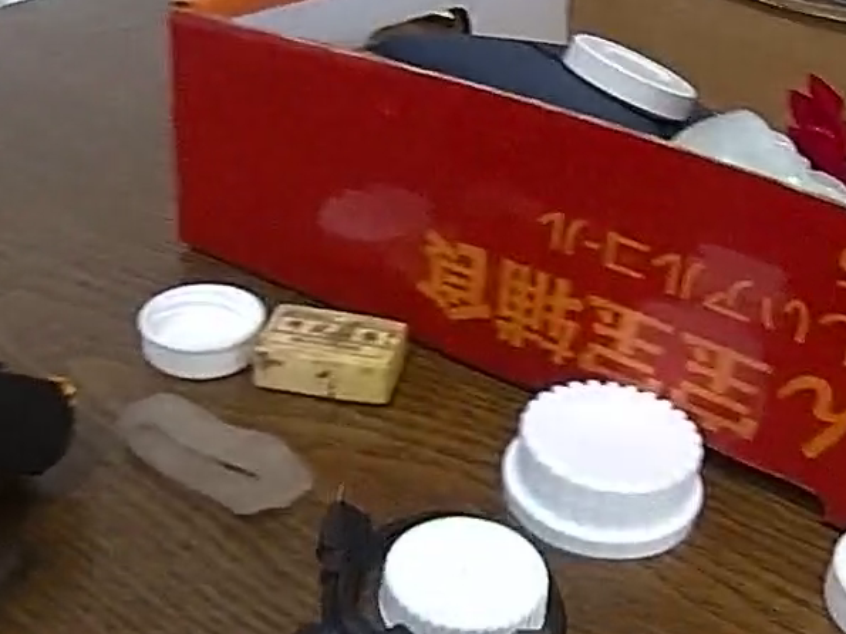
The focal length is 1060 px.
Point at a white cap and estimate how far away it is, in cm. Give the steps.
Position in the image: (464, 587)
Endpoints: (391, 542), (537, 630)
Apparent size = √((537 - 391)² + (630 - 542)²) = 170 px
Physical size ≈ 2.9 cm
Distance from the camera = focal length × physical size / apparent size = 1060 × 2.9 / 170 = 18.1 cm
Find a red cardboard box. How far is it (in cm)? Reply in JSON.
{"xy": [774, 317], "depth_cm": 19.8}
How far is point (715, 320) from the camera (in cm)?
20.6
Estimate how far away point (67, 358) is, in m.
0.251
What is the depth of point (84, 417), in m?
0.232
